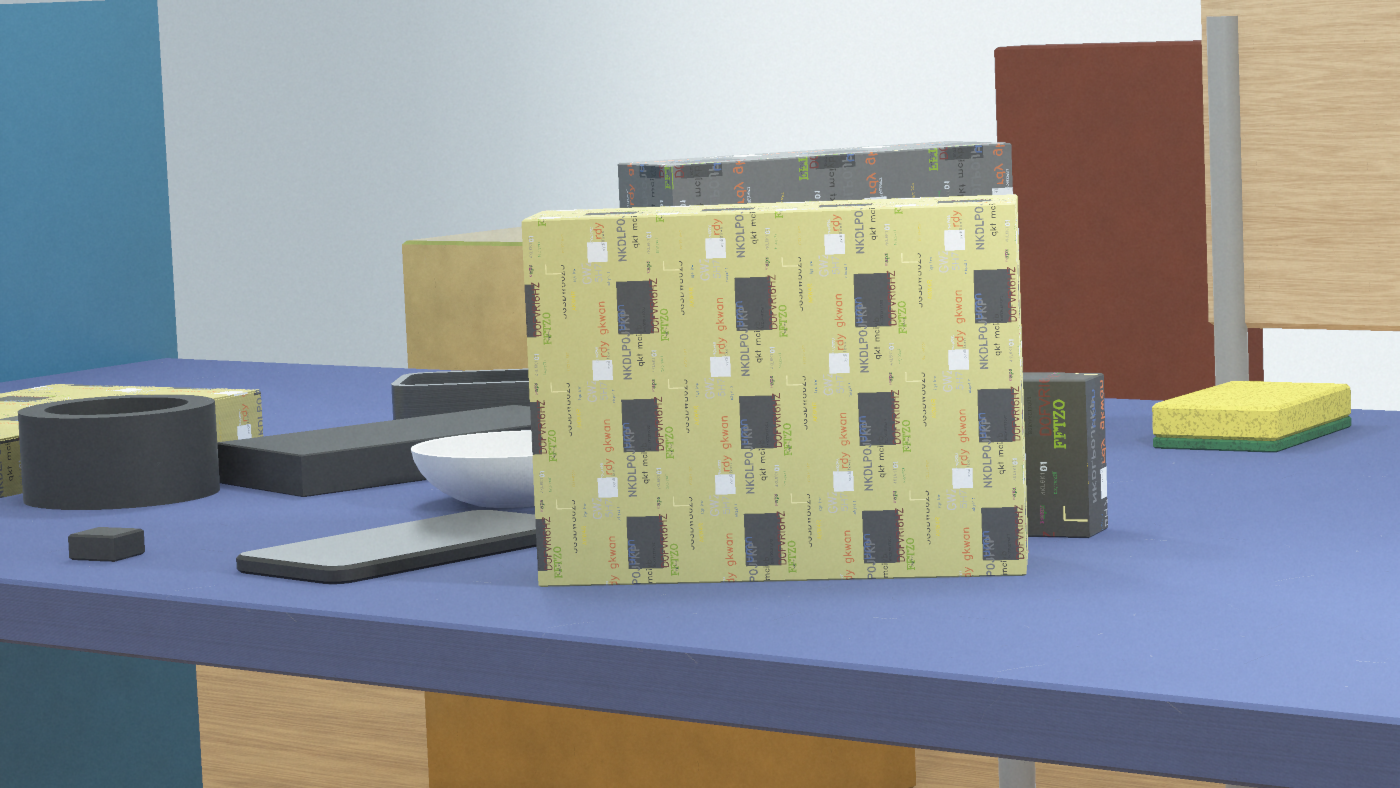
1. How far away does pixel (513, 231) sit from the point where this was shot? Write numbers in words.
three hundred ninety-two centimetres
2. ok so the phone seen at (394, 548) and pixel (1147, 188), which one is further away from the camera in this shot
pixel (1147, 188)
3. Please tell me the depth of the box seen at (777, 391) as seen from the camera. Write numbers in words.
one hundred fifty-three centimetres
